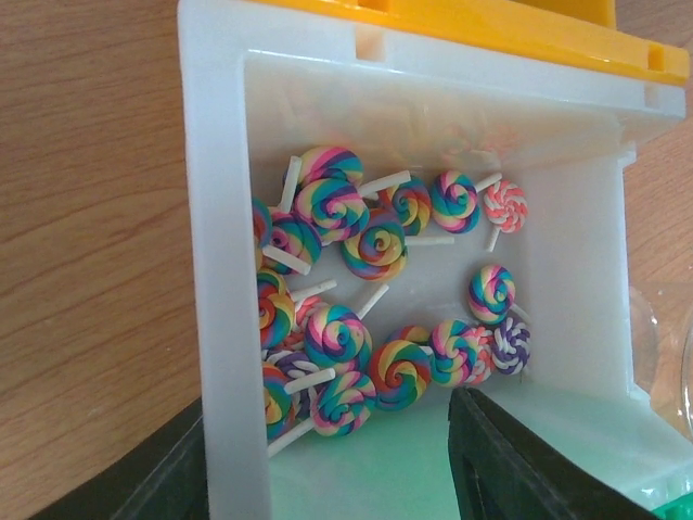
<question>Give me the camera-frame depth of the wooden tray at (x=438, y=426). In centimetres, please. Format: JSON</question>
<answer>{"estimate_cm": null}</answer>
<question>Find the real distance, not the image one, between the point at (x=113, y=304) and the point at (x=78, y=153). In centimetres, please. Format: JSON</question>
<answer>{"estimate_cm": 5}</answer>
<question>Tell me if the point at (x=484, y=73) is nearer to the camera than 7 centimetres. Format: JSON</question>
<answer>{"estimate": false}</answer>
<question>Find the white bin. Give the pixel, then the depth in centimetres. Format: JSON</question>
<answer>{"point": [217, 216], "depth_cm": 7}</answer>
